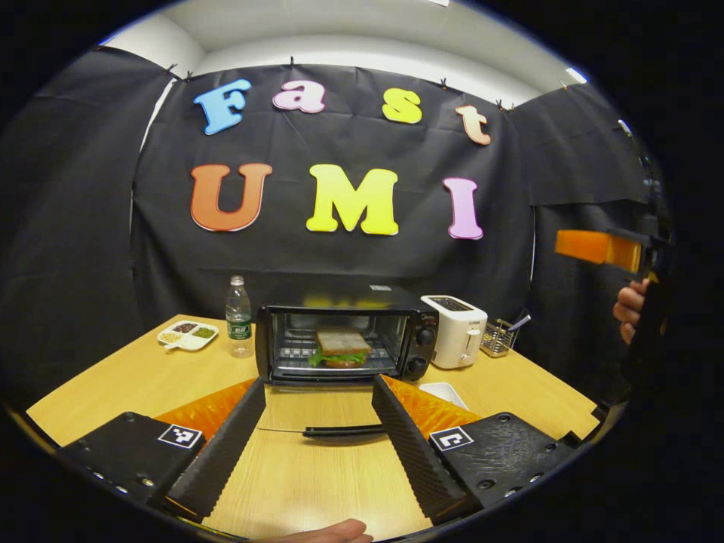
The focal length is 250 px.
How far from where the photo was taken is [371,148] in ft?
2.87

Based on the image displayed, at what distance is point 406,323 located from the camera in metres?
0.44

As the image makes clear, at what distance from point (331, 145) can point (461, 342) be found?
89.4 centimetres

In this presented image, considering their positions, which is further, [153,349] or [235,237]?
[235,237]

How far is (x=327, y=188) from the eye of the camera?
847mm

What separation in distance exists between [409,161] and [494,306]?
0.78 meters

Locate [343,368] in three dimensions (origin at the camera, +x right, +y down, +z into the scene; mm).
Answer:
(-32, 221, 449)

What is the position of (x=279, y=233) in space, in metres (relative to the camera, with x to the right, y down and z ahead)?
(-0.294, -0.158, 0.821)

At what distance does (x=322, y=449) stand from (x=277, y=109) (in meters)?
1.23

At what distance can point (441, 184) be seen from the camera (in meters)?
0.91

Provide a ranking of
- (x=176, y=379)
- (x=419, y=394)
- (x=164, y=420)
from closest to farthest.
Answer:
(x=164, y=420)
(x=419, y=394)
(x=176, y=379)

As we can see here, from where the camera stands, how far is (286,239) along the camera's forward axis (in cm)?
83.0

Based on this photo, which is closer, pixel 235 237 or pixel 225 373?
pixel 225 373

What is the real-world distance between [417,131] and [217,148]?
856 mm

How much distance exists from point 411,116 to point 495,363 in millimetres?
1151

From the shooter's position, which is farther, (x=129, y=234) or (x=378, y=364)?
(x=129, y=234)

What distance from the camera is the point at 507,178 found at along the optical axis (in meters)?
0.91

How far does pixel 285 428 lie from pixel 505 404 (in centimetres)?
42.4

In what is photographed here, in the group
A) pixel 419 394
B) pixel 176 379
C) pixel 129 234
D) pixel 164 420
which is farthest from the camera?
pixel 129 234

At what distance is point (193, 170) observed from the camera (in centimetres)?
69.2

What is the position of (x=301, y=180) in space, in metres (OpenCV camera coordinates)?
(-0.217, -0.392, 0.829)

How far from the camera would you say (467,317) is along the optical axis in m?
0.50

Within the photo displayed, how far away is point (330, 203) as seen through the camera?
85.6cm
